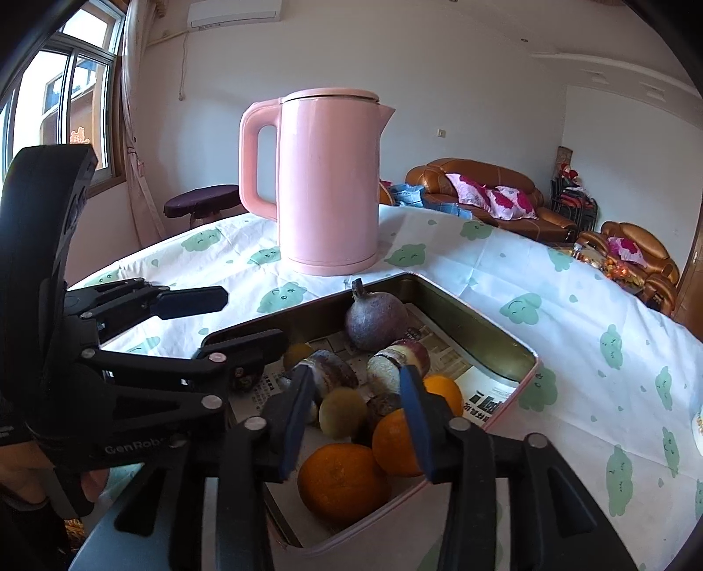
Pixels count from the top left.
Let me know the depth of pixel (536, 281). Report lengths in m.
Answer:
0.298
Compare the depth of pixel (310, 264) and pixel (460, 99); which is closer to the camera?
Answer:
pixel (310, 264)
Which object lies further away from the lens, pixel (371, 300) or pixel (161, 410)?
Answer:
pixel (371, 300)
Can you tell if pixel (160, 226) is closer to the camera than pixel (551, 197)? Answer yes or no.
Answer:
Yes
